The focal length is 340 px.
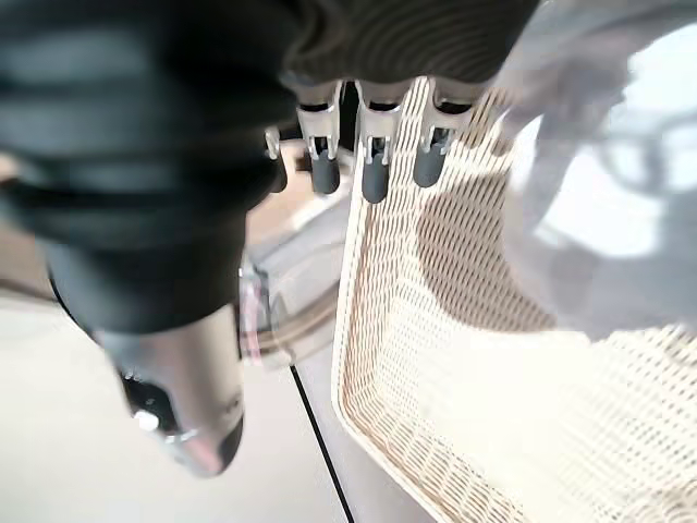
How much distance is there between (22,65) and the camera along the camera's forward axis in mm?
42

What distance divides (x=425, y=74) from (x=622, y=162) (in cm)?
16.6

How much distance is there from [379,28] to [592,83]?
0.18 meters

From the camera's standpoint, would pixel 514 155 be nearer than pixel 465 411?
Yes

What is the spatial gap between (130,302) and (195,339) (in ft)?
0.05

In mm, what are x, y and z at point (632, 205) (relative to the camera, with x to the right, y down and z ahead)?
(160, -39, 184)

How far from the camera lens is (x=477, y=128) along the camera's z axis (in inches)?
9.24

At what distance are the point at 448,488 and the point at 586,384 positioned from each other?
0.19m

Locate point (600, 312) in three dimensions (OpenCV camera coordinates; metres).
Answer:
(0.168, 0.021, 0.215)

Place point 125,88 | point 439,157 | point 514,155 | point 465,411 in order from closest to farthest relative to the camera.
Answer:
point 125,88
point 439,157
point 514,155
point 465,411

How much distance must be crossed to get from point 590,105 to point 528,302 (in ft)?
0.45

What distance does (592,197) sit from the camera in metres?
0.19

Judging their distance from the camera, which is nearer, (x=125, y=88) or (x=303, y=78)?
(x=125, y=88)

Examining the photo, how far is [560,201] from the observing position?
0.677 ft

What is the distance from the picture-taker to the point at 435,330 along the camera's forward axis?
0.34m

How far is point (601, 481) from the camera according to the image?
0.27 metres

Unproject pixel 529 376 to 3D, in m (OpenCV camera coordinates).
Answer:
(0.164, 0.082, 0.286)

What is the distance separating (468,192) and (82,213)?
0.26 metres

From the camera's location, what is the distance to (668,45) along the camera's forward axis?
149 mm

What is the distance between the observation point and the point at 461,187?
0.27 meters

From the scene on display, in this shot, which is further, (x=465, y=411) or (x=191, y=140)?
(x=465, y=411)

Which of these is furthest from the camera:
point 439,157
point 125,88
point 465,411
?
point 465,411

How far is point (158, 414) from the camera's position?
0.08 m
